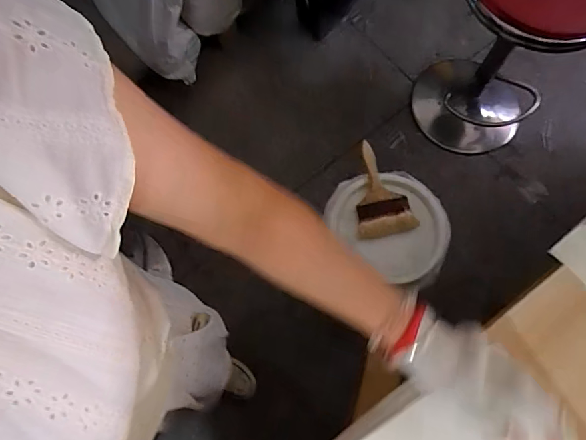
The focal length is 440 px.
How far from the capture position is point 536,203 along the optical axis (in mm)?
1507

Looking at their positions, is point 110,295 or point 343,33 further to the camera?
point 343,33

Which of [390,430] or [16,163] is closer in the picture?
[16,163]

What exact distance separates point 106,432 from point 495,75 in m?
1.51

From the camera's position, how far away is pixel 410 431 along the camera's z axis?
17.01 inches

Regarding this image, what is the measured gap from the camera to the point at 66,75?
0.21 metres

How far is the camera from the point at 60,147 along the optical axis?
0.20m

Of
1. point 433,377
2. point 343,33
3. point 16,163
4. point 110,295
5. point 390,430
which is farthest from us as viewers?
point 343,33

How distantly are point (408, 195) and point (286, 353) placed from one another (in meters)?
0.72

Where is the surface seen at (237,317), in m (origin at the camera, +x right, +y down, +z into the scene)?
(-0.182, 0.316, 1.446)

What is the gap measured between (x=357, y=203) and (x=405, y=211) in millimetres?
105

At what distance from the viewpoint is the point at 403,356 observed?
1.226 feet

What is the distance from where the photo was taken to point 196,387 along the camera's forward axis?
21.80 inches

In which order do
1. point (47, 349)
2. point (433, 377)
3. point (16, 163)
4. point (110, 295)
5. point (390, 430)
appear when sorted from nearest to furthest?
point (16, 163) → point (47, 349) → point (110, 295) → point (433, 377) → point (390, 430)

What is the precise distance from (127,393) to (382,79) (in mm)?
1525

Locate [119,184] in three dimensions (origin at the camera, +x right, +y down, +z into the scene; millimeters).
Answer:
(-89, -18, 227)

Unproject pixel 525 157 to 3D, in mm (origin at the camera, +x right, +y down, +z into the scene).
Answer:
(811, -217, 1543)

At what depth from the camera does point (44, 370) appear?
23.5 centimetres

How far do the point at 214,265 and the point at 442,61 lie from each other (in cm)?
109.4

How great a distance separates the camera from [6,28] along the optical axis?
0.19 m

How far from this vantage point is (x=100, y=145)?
218 millimetres

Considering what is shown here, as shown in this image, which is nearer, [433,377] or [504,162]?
[433,377]

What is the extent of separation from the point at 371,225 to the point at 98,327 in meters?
0.76
